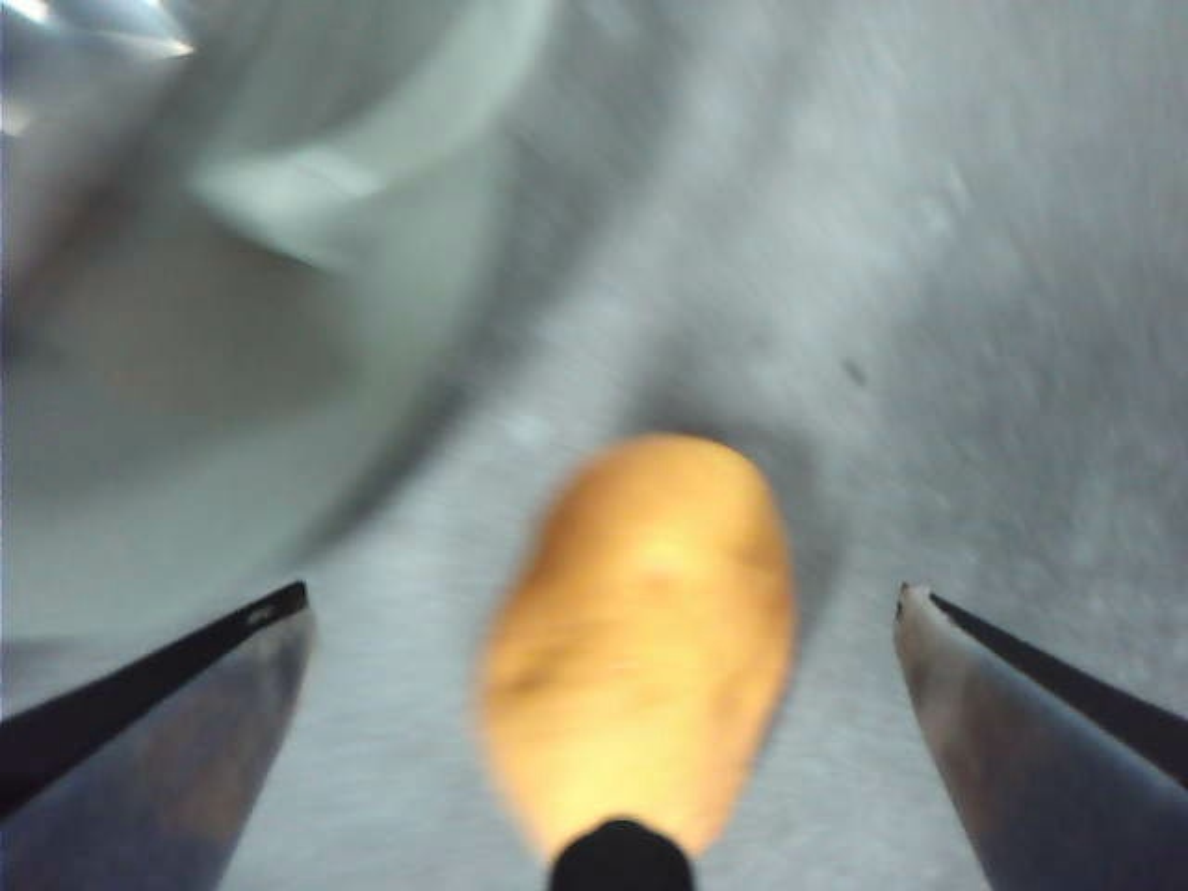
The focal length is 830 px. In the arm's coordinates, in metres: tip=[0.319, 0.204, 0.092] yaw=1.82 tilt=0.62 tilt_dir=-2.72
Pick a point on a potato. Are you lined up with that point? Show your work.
Potato: pixel (637, 658)
Going straight down, the gripper lands at: (626, 611)
Error right in the image ≈ 0.003 m
Error up in the image ≈ -0.009 m
Image right, in the arm's axes = (cos(yaw), sin(yaw)) = (cos(1.82), sin(1.82)) = (-0.247, 0.969)
Image up, in the arm's axes = (-sin(yaw), cos(yaw)) = (-0.969, -0.247)
Move = error right · image right + error up · image up = 0.003 · (-0.247, 0.969) + (-0.009) · (-0.969, -0.247) = (0.008, 0.005) m
New position = tip + move = (0.319, 0.204) + (0.008, 0.005) = (0.327, 0.209) m
Length of the move = √(0.008² + 0.005²) = 0.009 m
Lined up (within 0.02 m)? 0.009 < 0.02, so yes
